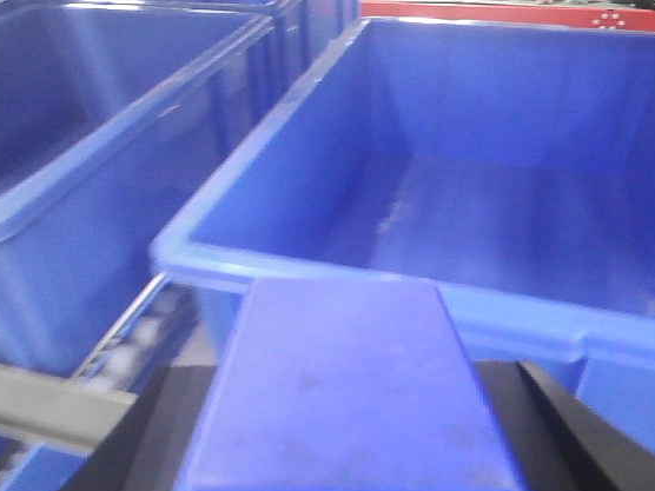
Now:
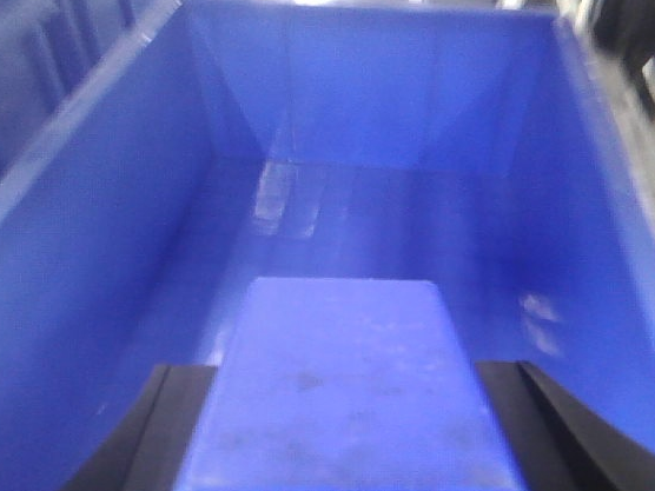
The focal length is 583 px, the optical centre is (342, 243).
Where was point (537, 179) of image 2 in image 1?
[653, 163]
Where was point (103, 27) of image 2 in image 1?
[290, 52]
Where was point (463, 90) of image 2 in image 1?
[588, 98]
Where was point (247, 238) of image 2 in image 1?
[399, 206]
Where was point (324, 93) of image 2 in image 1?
[468, 99]
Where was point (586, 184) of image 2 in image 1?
out of view
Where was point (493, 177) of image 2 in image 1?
[608, 177]
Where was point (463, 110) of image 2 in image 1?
[586, 116]
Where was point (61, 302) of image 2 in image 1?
[286, 205]
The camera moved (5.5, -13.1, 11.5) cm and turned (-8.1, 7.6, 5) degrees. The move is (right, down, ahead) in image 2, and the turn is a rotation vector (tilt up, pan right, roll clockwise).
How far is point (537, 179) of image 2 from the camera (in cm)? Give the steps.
Same point in image 1: (653, 163)
Lens distortion: small
Without the rotation = (653, 163) rotated by (8.1, -7.6, -5) degrees = (557, 61)
Parallax in y = 61 - 179 = -118 px
Pixels from centre = 61 - 243 = -182 px
Depth = (focal length · move down - pixels from centre · move ahead) / parallax = (583 · (-13.1) - (-182) · 11.5) / (-118) = (-7637.3 - (-2093)) / (-118) = -5544.3 / (-118) = 47.0 cm
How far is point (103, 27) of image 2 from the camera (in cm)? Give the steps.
Same point in image 1: (290, 52)
Lens distortion: small
Without the rotation = (290, 52) rotated by (8.1, -7.6, -5) degrees = (183, -41)
Parallax in x = 183 - 103 = 80 px
Pixels from centre = 183 - 342 = -159 px
Depth = (focal length · move right - pixels from centre · move ahead) / parallax = (583 · 5.5 - (-159) · 11.5) / 80 = (3206.5 - (-1828.5)) / 80 = 5035 / 80 = 62.9 cm
